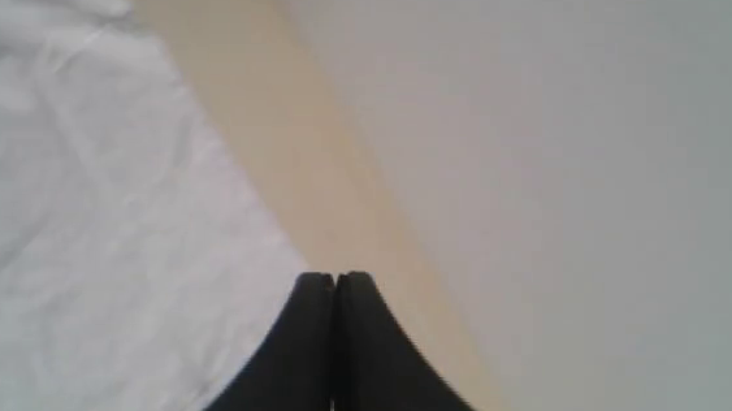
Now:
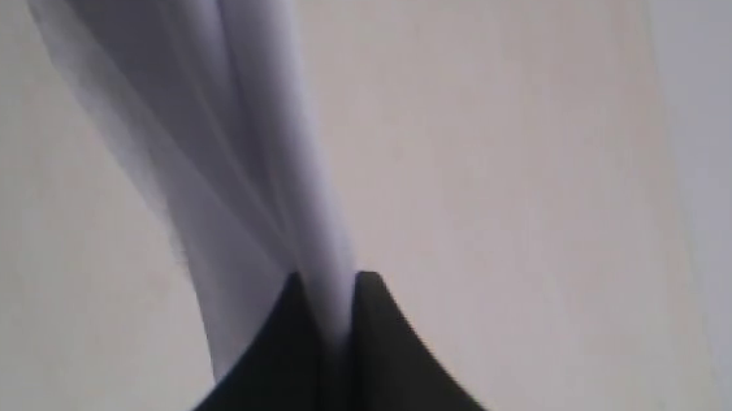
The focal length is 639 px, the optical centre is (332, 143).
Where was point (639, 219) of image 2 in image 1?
[424, 340]
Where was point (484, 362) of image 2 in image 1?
out of view
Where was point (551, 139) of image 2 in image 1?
hidden
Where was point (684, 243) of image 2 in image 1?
[466, 346]
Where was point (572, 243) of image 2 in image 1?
hidden
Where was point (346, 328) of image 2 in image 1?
on the gripper
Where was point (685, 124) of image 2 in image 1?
[436, 248]
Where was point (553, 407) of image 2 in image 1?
out of view
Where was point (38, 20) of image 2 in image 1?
out of view
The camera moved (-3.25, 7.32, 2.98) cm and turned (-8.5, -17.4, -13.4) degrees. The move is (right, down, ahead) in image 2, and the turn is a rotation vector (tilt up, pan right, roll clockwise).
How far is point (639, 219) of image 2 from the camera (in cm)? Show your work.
Same point in image 1: (424, 340)
Lens distortion: small
Without the rotation = (424, 340) rotated by (8.5, 17.4, 13.4) degrees = (587, 292)
Disparity in y = 292 - 219 = 73 px
Pixels from centre = 292 - 143 = 149 px
Depth = (focal length * move down - pixels from centre * move ahead) / disparity = (639 * 7.32 - 149 * 2.98) / 73 = (4677.48 - 444.02) / 73 = 4233.46 / 73 = 58.0 cm
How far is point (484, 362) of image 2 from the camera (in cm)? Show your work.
Same point in image 1: out of view, so can't triangulate
Depth ≈ 51.0 cm
